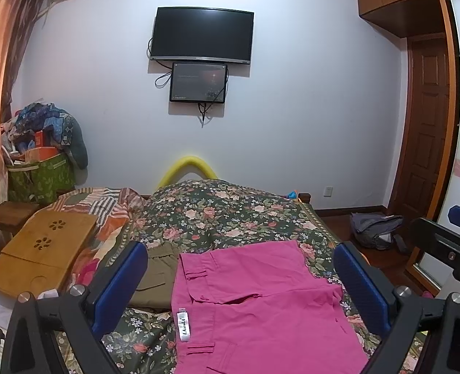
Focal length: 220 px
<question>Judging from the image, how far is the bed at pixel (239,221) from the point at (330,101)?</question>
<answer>I'd say 1.49 meters.</answer>
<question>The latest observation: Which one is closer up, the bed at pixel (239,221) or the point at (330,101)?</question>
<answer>The bed at pixel (239,221), it seems.</answer>
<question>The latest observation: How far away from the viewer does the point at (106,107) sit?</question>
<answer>Its depth is about 1.44 meters.</answer>
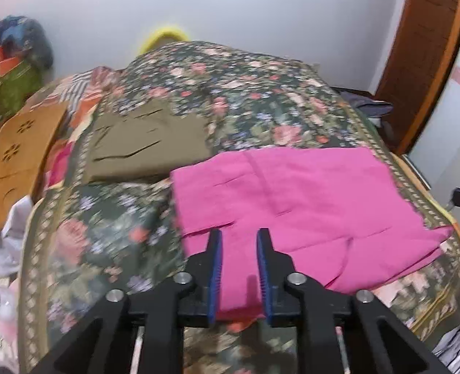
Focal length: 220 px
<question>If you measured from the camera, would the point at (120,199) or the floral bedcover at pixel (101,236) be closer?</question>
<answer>Going with the floral bedcover at pixel (101,236).</answer>
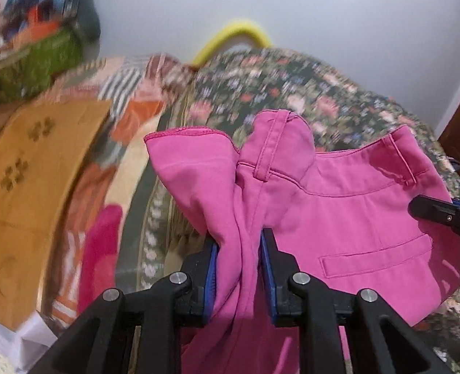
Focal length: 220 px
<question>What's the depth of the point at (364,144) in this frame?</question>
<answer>Roughly 0.34 meters from the viewpoint.</answer>
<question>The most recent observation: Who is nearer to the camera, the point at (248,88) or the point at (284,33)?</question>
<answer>Should be the point at (248,88).</answer>
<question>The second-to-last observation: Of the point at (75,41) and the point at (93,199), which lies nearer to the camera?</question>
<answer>I'd say the point at (93,199).</answer>
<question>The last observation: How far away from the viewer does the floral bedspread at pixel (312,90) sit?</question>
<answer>It's roughly 0.42 meters from the lens.</answer>
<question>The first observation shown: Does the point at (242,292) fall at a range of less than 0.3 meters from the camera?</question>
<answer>nope</answer>
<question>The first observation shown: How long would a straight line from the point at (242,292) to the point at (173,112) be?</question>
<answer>My estimate is 1.42 meters.</answer>
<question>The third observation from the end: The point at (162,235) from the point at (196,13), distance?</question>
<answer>About 1.50 meters apart.</answer>
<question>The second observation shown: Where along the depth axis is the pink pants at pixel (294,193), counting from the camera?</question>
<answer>The camera is 0.23 meters from the pink pants at pixel (294,193).</answer>
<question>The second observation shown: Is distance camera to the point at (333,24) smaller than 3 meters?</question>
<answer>yep</answer>
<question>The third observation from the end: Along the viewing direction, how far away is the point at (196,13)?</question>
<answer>Roughly 1.24 meters.</answer>
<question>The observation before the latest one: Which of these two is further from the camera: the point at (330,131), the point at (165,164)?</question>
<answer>It would be the point at (330,131).</answer>
